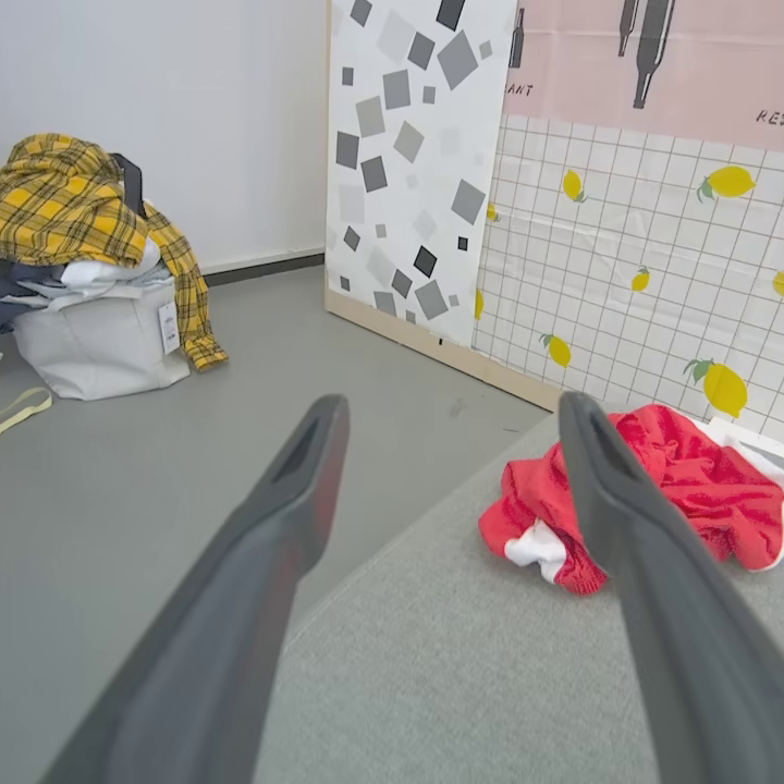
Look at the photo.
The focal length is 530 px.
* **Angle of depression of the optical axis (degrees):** 29°
